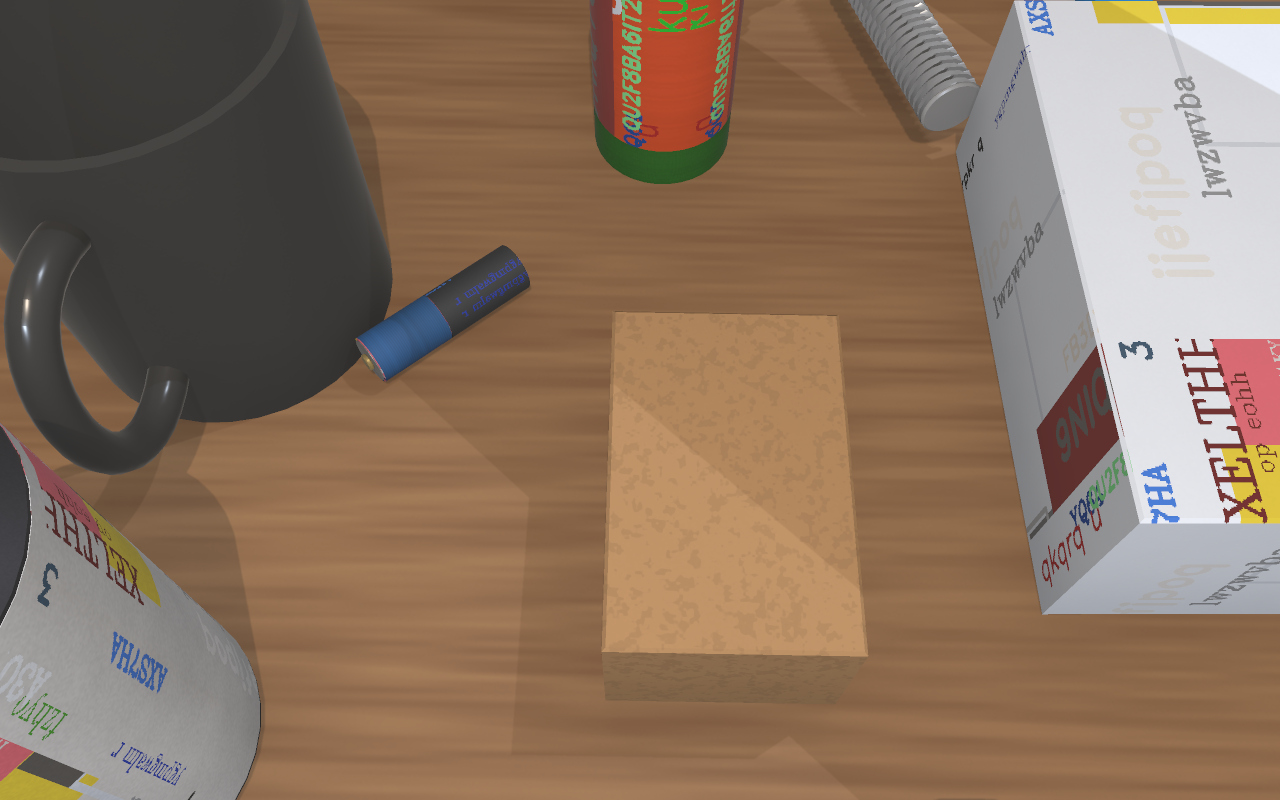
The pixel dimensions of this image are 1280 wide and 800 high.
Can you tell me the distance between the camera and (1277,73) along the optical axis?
0.281 meters

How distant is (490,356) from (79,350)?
116 mm

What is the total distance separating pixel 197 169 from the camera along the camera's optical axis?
0.723 feet

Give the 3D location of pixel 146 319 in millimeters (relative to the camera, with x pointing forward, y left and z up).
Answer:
(253, 114, 19)

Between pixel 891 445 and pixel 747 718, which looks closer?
pixel 747 718

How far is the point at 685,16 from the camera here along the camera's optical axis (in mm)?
282

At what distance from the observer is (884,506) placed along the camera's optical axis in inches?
11.34

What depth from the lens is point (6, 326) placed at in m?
0.213

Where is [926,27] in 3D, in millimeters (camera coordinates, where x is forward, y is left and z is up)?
(334, -88, 114)

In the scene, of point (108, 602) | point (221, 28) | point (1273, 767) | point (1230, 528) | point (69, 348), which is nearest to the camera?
point (108, 602)

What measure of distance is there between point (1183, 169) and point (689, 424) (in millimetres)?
136

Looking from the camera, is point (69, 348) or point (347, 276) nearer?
point (347, 276)

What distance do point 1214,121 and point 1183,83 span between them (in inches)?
0.54

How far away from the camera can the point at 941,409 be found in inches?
11.90

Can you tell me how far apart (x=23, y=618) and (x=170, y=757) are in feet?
0.218

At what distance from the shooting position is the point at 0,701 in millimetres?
157

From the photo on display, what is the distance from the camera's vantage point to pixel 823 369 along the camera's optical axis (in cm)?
25.8
